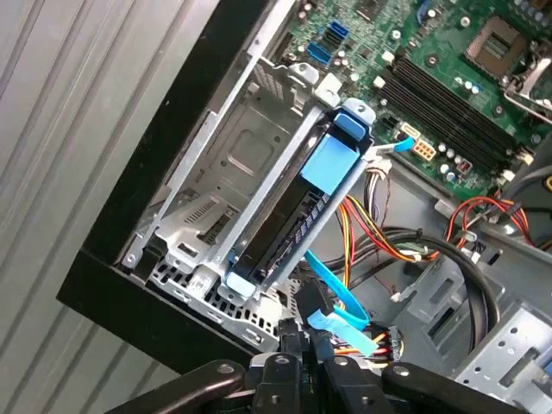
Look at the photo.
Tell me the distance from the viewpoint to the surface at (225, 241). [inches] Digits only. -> 7.7
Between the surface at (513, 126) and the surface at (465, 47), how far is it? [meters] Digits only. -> 0.084
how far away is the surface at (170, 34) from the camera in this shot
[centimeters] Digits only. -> 31.8
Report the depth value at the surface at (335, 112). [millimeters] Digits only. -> 178
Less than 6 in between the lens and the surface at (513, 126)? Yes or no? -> no
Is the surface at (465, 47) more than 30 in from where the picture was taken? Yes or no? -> no
